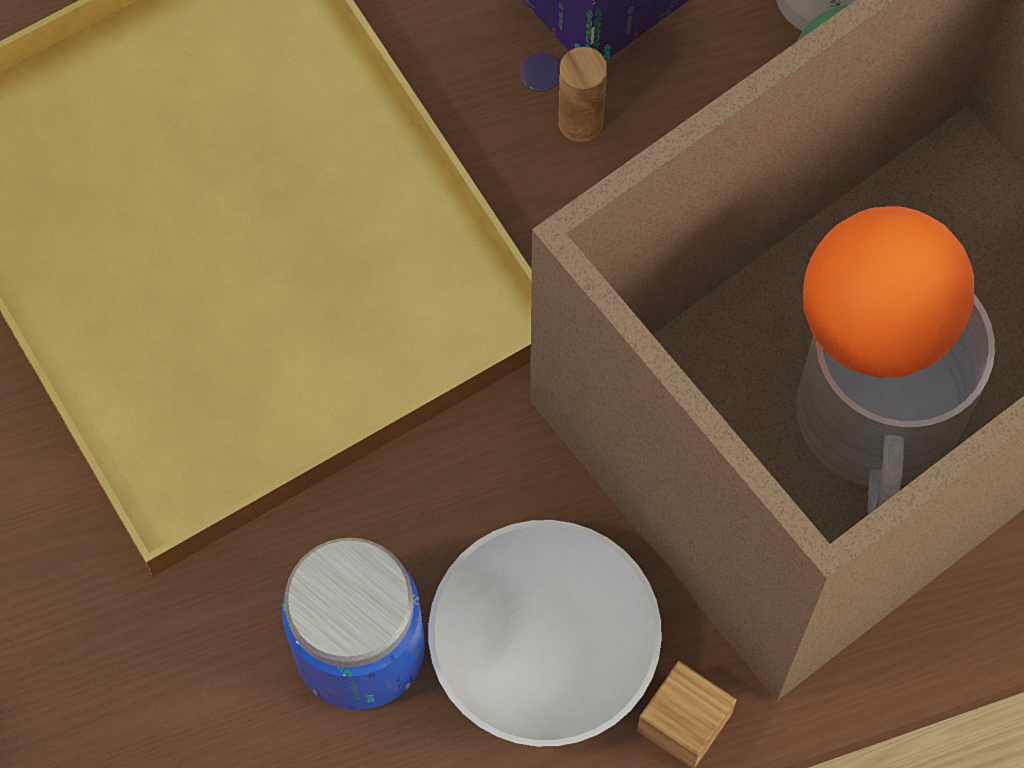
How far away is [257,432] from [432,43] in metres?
0.243

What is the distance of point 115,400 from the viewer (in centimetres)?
131.6

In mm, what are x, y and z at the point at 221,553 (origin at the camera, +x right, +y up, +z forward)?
(-147, -86, 1290)

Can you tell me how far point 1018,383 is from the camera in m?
1.318

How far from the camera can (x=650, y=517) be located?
4.106 ft

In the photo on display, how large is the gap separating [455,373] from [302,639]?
0.658 feet

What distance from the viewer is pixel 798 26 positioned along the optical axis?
1391 millimetres

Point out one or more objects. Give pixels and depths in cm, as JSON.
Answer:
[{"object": "jar", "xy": [354, 623], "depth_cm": 118.0}, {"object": "coin", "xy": [540, 72], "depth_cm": 138.2}]

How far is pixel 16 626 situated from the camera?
4.190 ft

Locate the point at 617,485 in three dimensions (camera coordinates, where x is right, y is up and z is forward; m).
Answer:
(0.053, -0.051, 1.269)

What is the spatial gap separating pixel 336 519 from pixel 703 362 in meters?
0.207

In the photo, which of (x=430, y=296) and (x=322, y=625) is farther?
(x=430, y=296)

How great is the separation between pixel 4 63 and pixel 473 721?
449 mm

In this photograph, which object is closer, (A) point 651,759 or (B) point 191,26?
(A) point 651,759

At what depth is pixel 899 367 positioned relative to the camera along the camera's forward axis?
1183mm

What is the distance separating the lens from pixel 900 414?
4.290ft

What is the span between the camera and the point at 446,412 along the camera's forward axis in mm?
1316

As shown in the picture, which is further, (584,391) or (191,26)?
(191,26)
